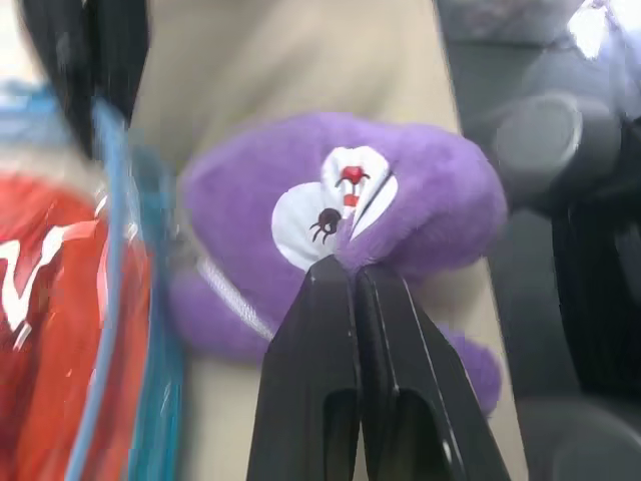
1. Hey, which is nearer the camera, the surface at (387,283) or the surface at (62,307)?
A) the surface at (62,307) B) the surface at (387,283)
B
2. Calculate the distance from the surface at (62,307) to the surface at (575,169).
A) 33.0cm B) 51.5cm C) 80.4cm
A
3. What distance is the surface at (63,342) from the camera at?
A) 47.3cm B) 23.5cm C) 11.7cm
C
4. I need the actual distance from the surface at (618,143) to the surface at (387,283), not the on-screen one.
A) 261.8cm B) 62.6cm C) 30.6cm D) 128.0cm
C
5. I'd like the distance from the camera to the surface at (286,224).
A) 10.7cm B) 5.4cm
A
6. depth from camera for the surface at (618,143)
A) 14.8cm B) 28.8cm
B
